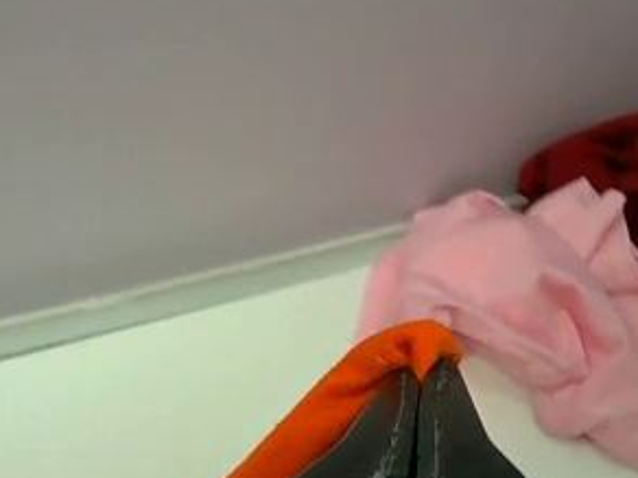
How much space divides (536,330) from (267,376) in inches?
8.22

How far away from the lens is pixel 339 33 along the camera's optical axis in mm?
561

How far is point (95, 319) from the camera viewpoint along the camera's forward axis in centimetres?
72.6

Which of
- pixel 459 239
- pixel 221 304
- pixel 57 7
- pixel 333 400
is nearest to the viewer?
pixel 333 400

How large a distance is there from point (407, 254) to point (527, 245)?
0.355 ft

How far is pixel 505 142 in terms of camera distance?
68.3cm

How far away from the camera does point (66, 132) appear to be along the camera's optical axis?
0.586 meters

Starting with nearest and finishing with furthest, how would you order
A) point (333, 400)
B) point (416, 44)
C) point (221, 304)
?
point (333, 400) < point (416, 44) < point (221, 304)

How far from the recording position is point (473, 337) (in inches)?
23.90

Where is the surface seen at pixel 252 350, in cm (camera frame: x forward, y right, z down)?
(68.3, -4.9, 8.7)

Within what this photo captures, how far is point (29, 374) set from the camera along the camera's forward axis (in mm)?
697

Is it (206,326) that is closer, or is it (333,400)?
(333,400)

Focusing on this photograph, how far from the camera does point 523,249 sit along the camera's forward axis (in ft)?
2.019

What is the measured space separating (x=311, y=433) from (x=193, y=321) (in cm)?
55.9

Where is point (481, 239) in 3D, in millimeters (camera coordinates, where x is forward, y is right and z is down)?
(635, 122, 0)

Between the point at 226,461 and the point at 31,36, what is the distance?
1.021 ft

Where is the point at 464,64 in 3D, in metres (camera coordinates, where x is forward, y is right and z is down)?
(0.604, 0.103, -0.123)

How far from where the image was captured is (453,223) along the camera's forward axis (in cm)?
67.6

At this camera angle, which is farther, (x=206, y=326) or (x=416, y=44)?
(x=206, y=326)

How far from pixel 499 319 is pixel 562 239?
0.086m

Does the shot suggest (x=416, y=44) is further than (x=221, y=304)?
No

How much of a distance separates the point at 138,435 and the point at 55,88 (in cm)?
25.7

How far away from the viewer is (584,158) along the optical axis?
0.667m
